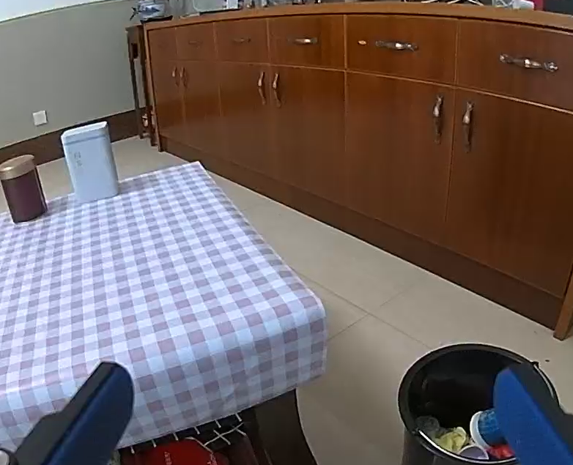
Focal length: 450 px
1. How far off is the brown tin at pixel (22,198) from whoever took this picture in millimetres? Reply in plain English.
663 mm or so.
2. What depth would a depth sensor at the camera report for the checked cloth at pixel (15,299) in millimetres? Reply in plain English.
The depth is 473 mm.
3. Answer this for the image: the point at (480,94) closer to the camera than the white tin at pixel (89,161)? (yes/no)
No
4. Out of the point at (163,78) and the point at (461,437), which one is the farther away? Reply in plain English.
The point at (163,78) is more distant.
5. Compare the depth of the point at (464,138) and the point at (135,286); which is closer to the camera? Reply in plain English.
Closer: the point at (135,286)
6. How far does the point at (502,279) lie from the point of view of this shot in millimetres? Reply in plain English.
It's 1077 mm away.
